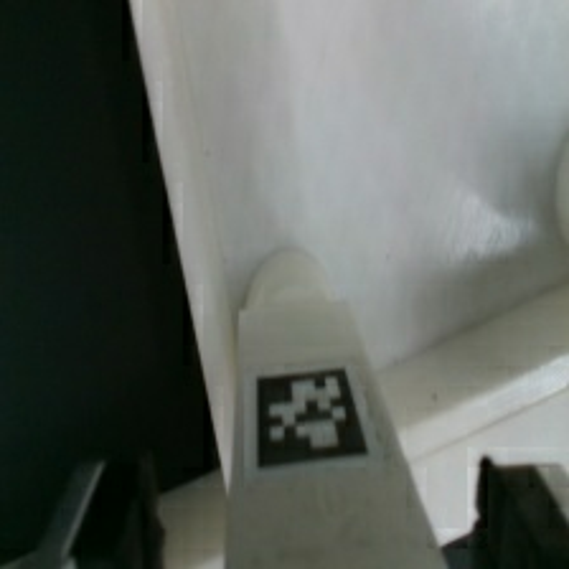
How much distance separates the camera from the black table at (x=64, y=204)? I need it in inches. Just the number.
5.2
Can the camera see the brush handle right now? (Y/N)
N
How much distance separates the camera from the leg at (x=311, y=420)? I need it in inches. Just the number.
3.2
